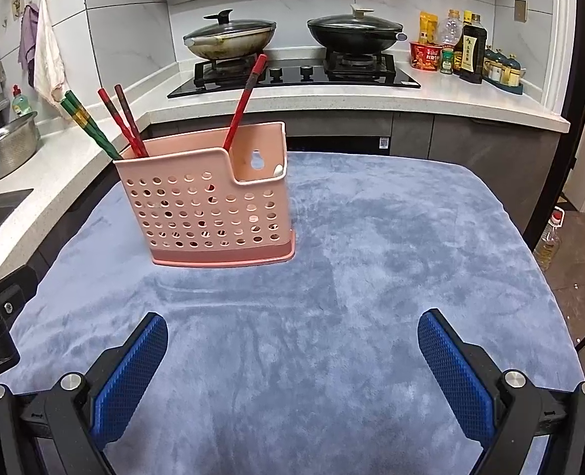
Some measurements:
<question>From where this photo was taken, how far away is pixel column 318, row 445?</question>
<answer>Approximately 20.2 centimeters</answer>
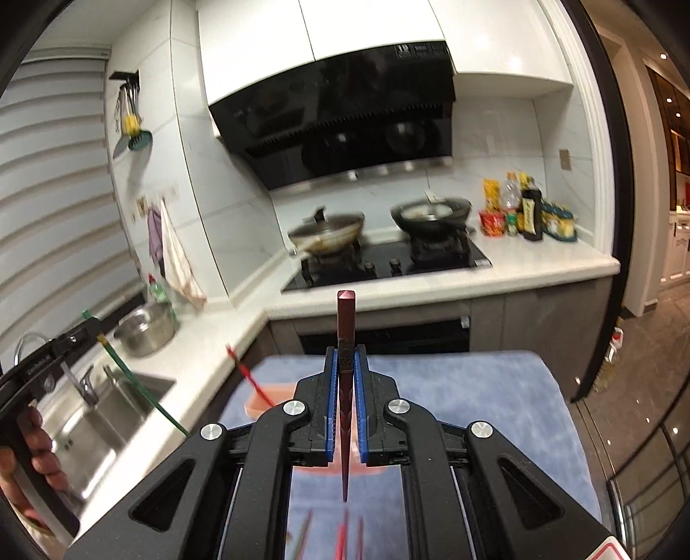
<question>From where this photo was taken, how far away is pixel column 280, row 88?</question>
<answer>Approximately 72.2 centimeters</answer>
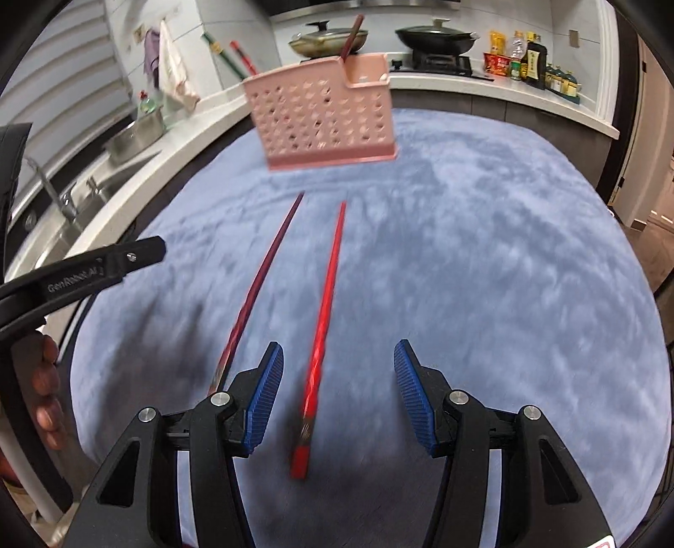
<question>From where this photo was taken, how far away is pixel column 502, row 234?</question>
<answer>Approximately 19.5 centimeters</answer>
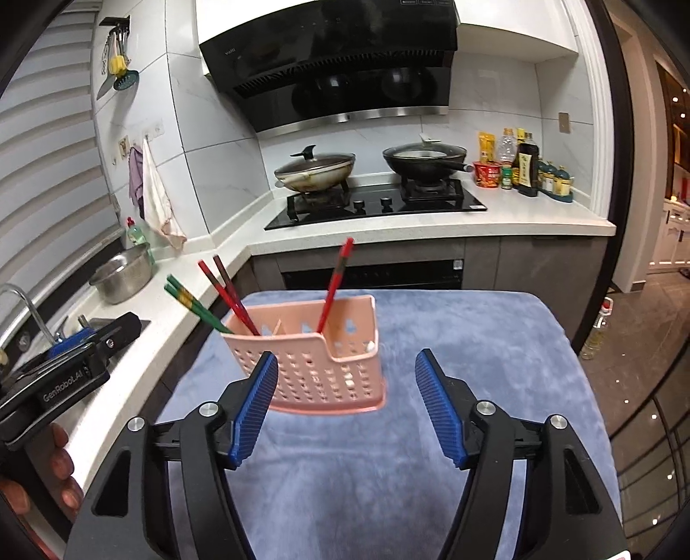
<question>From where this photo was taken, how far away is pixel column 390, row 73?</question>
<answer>Approximately 77.9 centimeters</answer>
